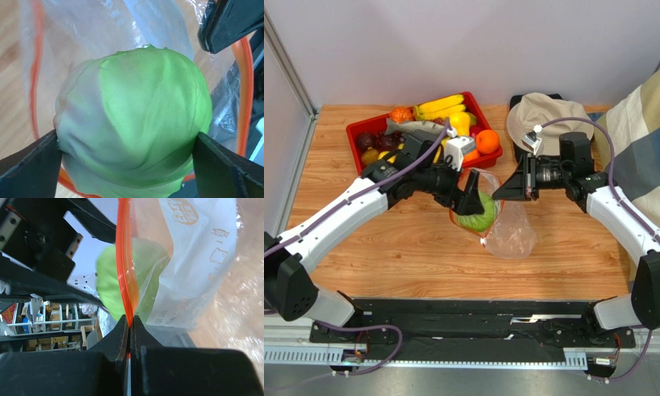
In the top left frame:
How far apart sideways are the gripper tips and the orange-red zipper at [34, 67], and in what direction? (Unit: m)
0.121 m to the left
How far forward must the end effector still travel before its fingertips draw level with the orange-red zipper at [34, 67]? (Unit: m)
0.164 m
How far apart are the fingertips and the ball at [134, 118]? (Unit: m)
0.034 m
